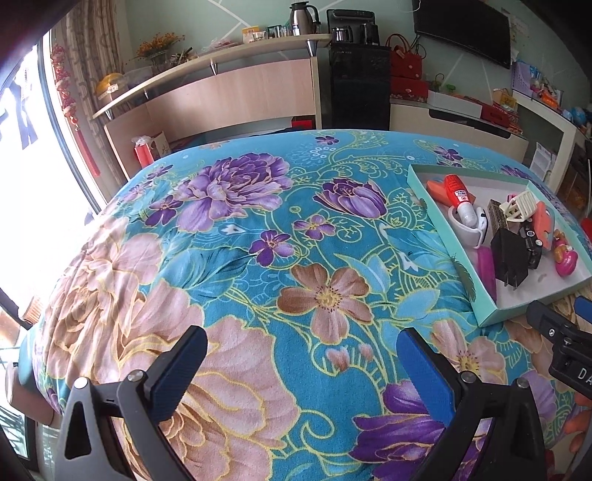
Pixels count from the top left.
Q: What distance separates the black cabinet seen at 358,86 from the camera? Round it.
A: around 37in
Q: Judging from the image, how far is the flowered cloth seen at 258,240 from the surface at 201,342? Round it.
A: around 6in
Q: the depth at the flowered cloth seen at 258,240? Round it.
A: around 9in
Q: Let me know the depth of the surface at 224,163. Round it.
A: around 15in
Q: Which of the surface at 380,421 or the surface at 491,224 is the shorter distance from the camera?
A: the surface at 380,421
